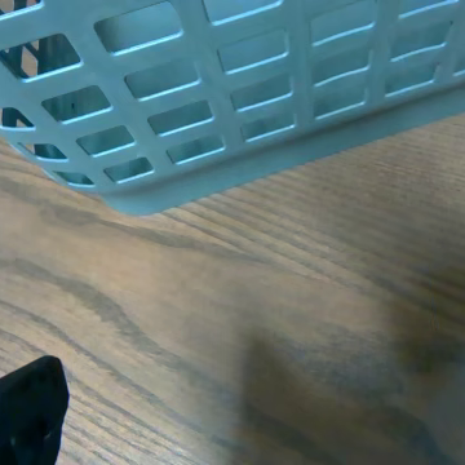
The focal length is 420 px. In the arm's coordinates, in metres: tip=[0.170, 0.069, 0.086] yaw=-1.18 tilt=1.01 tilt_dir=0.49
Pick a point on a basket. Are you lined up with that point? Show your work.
Basket: at (164, 98)
Spot straight below the gripper: (298, 430)
Offset right in the picture ~ -0.041 m
Offset up in the picture ~ 0.107 m
Picture right, in the arm's axes = (cos(yaw), sin(yaw)) = (cos(-1.18), sin(-1.18)) = (0.381, -0.925)
Picture up, in the arm's axes = (-sin(yaw), cos(yaw)) = (0.925, 0.381)
Move = offset right * picture right + offset up * picture up = -0.041 * (0.381, -0.925) + 0.107 * (0.925, 0.381) = (0.083, 0.079) m
New position = tip + move = (0.170, 0.069) + (0.083, 0.079) = (0.253, 0.148) m
Length of the move = sqrt(0.083**2 + 0.079**2) = 0.115 m
Lined up (within 0.02 m)? 0.115 >= 0.02, so no
